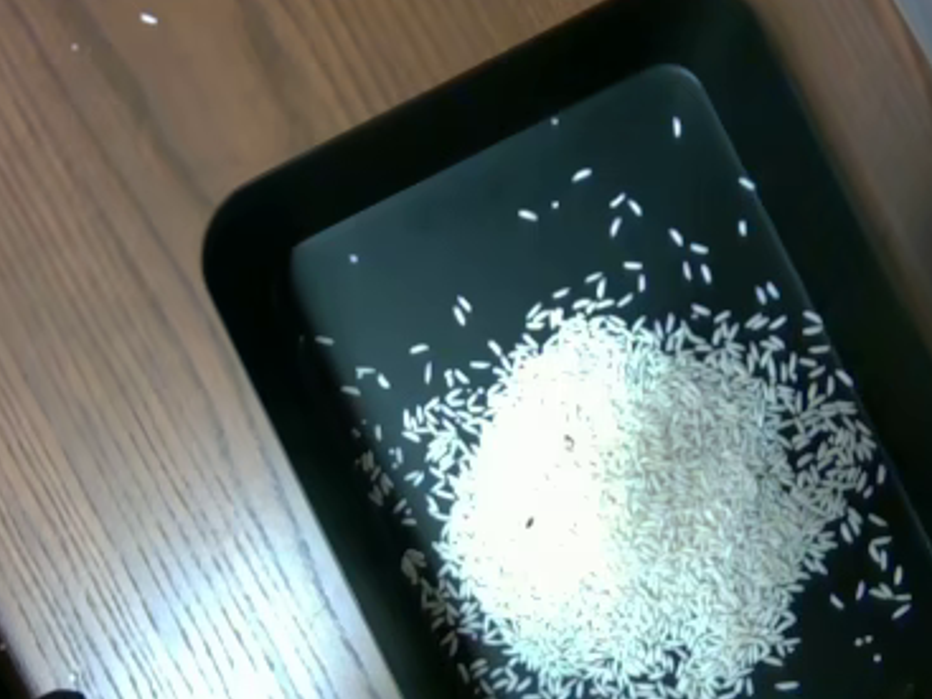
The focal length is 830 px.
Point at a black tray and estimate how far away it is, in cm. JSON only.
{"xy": [351, 237], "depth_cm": 28.7}
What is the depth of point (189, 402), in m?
0.29
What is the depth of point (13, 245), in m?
0.30
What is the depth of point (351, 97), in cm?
28.9
